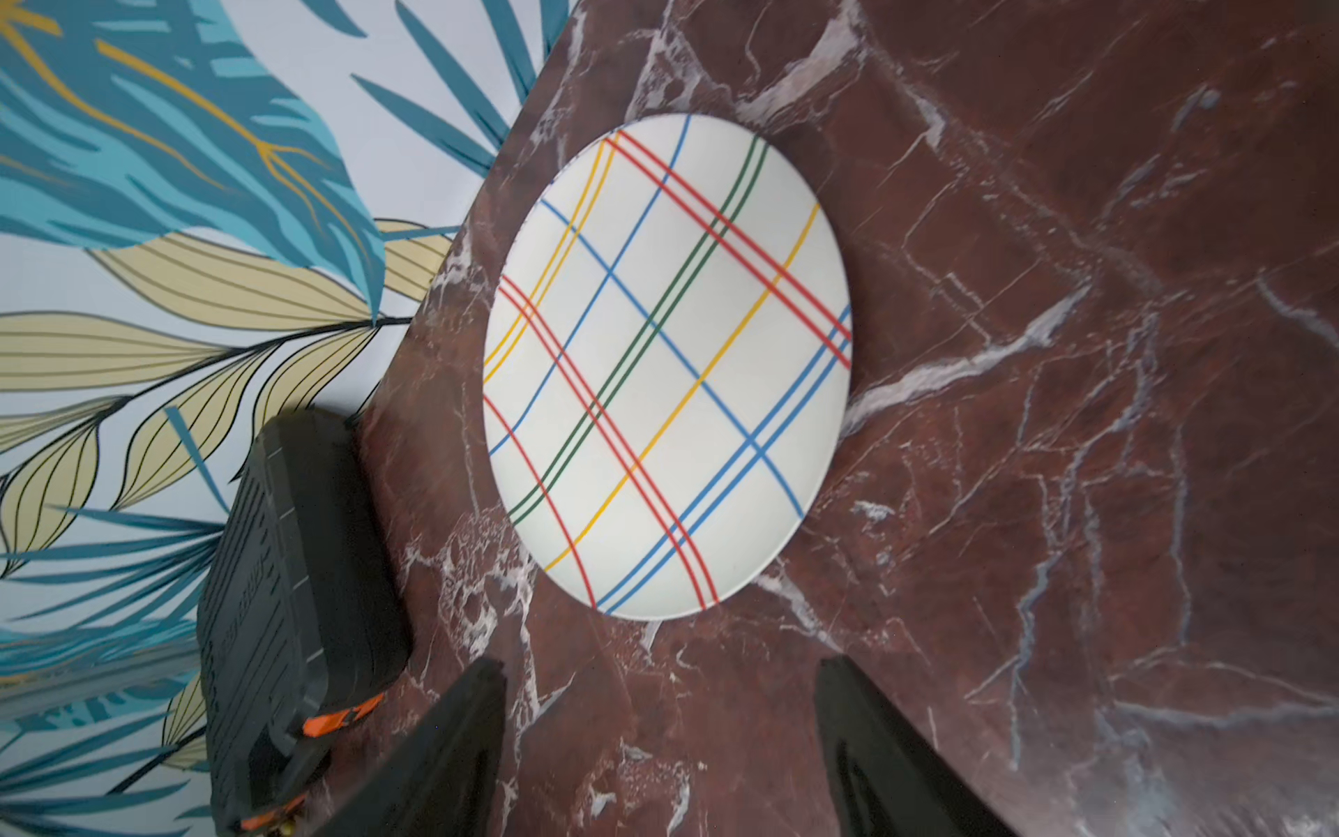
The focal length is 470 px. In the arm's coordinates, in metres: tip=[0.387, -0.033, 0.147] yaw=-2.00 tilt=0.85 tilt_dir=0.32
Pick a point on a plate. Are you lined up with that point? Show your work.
Plate: at (667, 364)
Going straight down, the gripper lands at: (853, 570)
Offset right in the picture: about -0.093 m
Offset up in the picture: about 0.094 m
Picture right, in the arm's axes = (cos(yaw), sin(yaw)) = (cos(-2.00), sin(-2.00)) = (-0.416, -0.909)
Picture up, in the arm's axes = (-sin(yaw), cos(yaw)) = (0.909, -0.416)
Move = offset right * picture right + offset up * picture up = -0.093 * (-0.416, -0.909) + 0.094 * (0.909, -0.416) = (0.124, 0.045) m
New position = tip + move = (0.387, -0.033) + (0.124, 0.045) = (0.511, 0.012) m
Distance to move = sqrt(0.124^2 + 0.045^2) = 0.132 m
Lined up (within 0.02 m)? 0.132 >= 0.02, so no
